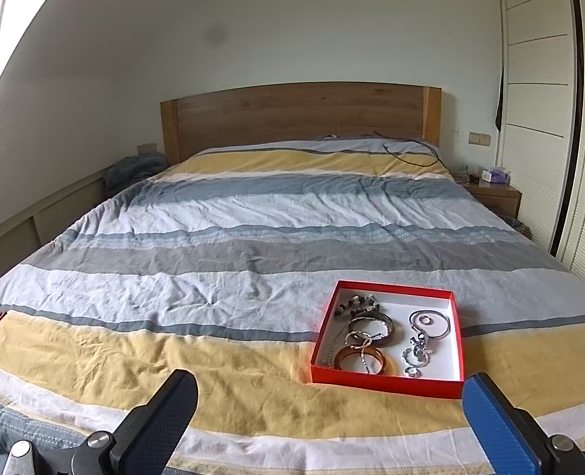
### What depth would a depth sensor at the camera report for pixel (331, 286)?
23.9 inches

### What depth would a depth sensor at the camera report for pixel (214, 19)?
70.9 inches

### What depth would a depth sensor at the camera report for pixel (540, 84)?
50.8 inches

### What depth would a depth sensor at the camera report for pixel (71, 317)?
22.0 inches

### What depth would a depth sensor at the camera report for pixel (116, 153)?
85.4 inches

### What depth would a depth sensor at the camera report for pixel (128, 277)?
27.8 inches

